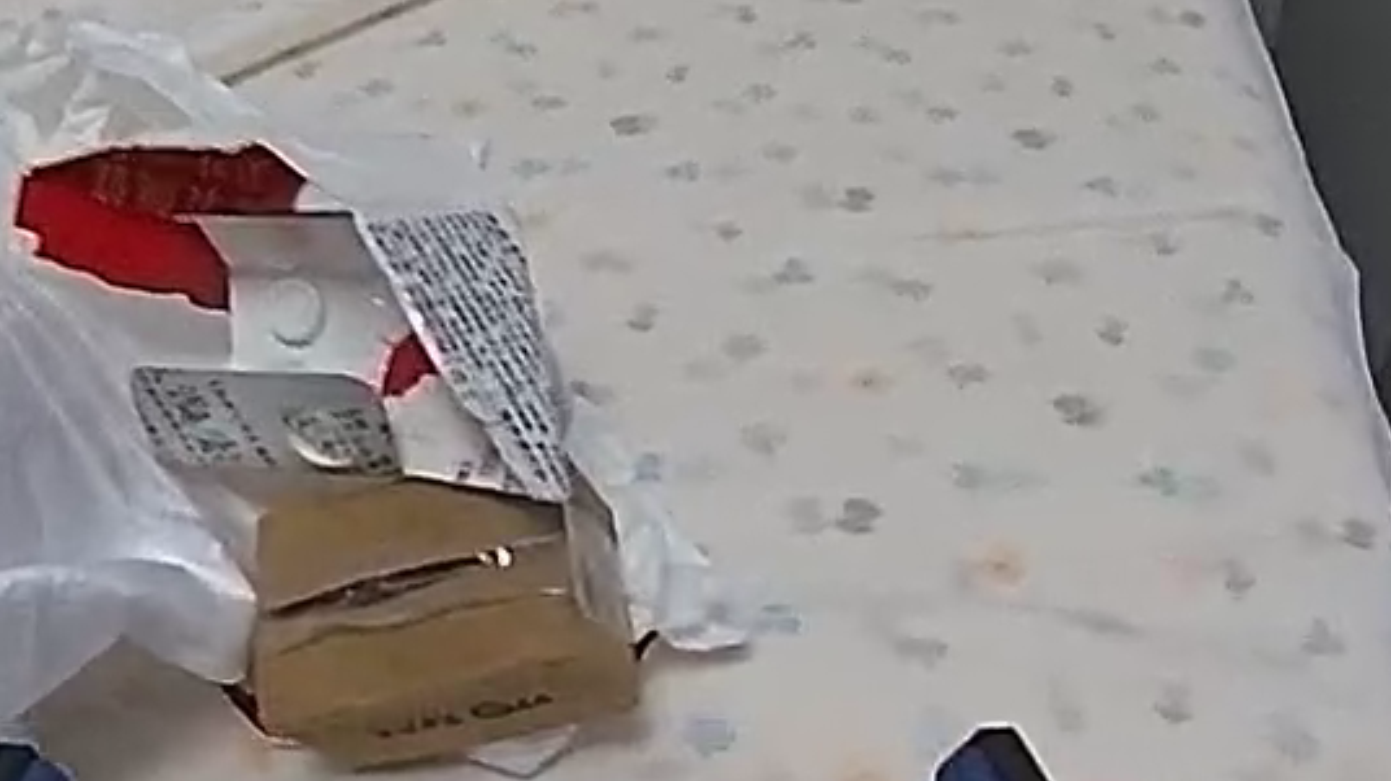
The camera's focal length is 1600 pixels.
For grasp planning: is the width of the small brown carton at <432, 618> more than 1 inch?
[A] No [B] Yes
[B] Yes
left or right: which way should the small brown carton at <432, 618> move to be centred horizontally in the shot?
[A] left [B] right
[B] right
